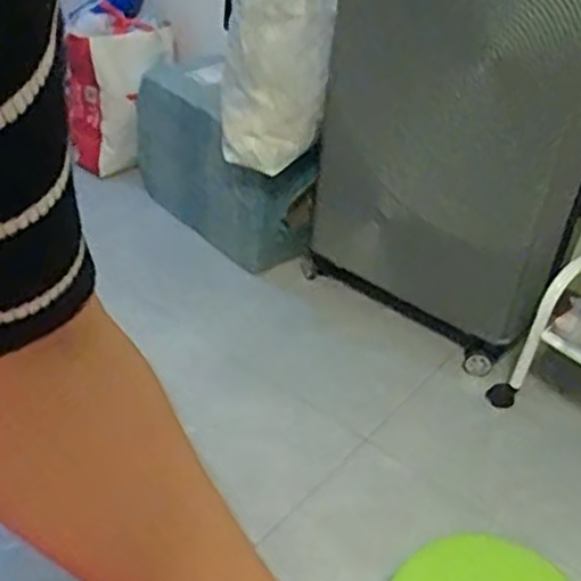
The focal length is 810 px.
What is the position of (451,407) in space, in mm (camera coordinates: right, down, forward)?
(312, 226, 1550)

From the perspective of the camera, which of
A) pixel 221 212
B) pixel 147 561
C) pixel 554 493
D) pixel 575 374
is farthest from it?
pixel 221 212

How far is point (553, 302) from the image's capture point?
1.411 meters

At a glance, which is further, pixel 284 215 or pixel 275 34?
pixel 284 215

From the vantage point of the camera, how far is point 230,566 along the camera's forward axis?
1.304 feet

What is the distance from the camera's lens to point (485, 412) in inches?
60.71

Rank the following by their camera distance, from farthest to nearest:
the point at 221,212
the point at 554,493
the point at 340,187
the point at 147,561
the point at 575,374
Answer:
1. the point at 221,212
2. the point at 340,187
3. the point at 575,374
4. the point at 554,493
5. the point at 147,561

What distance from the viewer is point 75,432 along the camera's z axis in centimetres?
37.3

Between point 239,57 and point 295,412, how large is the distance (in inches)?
26.43

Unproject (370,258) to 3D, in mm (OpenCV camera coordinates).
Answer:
(166, -66, 1673)

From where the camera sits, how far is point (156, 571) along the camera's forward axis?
0.385 metres

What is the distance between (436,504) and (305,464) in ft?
0.811

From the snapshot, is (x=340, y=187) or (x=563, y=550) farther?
(x=340, y=187)

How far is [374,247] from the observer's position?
1.669 m

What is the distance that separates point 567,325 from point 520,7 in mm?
526

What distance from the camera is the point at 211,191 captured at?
1.874 m

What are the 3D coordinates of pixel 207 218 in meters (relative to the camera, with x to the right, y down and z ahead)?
(-0.190, -0.166, 1.889)

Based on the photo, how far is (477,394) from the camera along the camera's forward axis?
5.077 ft

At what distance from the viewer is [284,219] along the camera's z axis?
176.2cm

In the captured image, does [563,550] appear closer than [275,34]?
Yes

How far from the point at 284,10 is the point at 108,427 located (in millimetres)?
1202

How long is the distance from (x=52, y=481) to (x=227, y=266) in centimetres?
145.6

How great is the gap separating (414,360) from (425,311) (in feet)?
0.330
